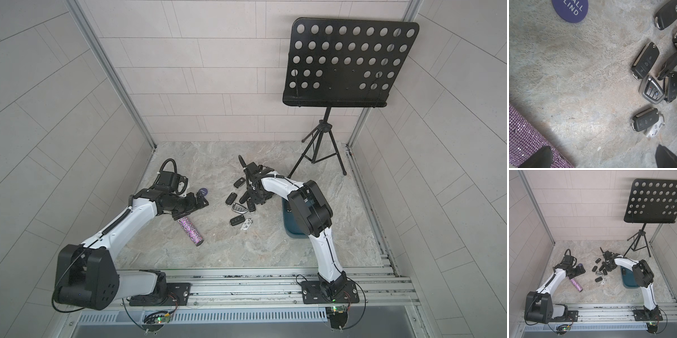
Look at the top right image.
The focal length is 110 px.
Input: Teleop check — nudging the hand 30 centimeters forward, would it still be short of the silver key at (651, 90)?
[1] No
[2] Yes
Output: 1
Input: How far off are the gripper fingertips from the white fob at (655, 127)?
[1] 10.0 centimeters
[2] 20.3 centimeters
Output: 2
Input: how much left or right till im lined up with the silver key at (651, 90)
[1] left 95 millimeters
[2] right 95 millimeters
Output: 2
